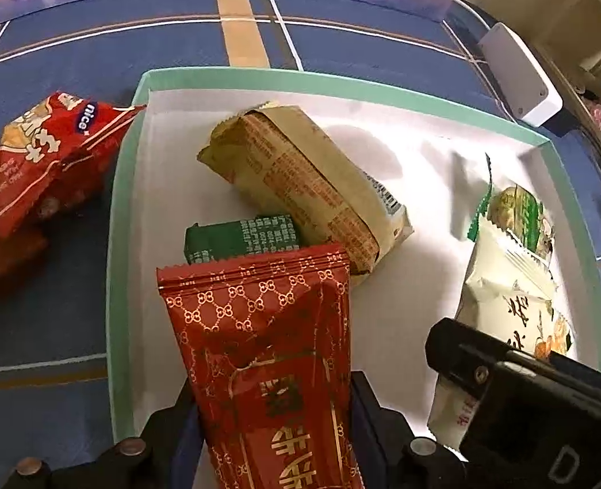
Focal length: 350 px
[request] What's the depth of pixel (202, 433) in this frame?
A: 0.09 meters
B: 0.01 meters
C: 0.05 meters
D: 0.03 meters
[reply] A: 0.09 meters
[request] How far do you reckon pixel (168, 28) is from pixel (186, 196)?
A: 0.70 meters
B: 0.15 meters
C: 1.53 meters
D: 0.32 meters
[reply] B: 0.15 meters
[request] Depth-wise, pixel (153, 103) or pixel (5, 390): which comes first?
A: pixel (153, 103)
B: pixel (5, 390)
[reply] B: pixel (5, 390)
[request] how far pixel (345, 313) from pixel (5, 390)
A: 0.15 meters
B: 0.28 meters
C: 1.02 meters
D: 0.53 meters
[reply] A: 0.15 meters
